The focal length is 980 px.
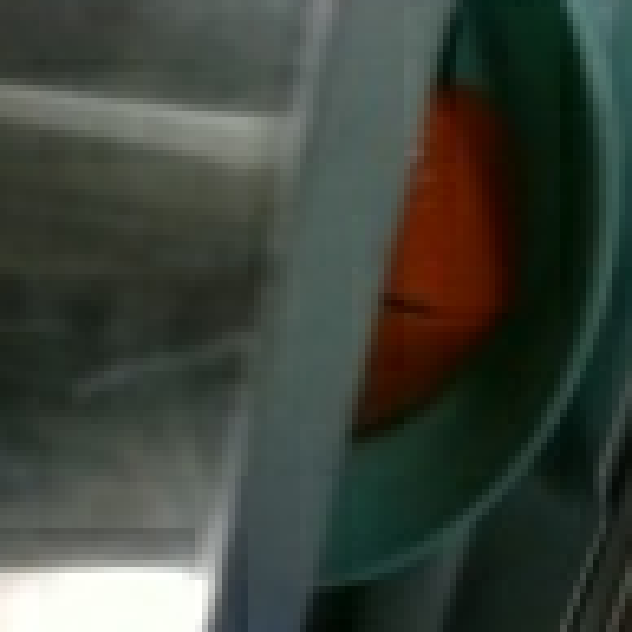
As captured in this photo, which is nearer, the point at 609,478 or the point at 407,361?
the point at 407,361

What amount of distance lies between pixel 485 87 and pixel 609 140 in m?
0.040

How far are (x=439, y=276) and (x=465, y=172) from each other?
0.64 inches

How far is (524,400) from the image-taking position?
14.3 cm

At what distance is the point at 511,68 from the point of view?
0.487ft

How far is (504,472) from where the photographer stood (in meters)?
0.140

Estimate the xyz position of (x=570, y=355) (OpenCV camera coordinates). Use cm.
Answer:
(3.5, 0.5, 13.4)

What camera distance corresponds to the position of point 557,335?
0.459 feet

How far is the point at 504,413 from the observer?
0.147 meters

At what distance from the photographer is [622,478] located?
0.771 ft

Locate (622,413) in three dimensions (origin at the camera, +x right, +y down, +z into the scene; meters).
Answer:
(0.073, 0.023, 0.233)

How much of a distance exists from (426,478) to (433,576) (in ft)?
0.187

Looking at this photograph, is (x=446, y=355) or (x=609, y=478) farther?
(x=609, y=478)

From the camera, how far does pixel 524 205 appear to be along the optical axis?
0.503 feet

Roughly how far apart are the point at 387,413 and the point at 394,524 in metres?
0.021

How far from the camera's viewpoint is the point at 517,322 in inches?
6.00

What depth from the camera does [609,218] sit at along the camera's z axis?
12.5 centimetres

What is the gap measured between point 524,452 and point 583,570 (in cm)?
5.6

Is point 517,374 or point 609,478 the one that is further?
point 609,478

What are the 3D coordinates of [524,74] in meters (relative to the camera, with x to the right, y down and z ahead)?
(0.030, -0.035, 0.145)

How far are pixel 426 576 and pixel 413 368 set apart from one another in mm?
65
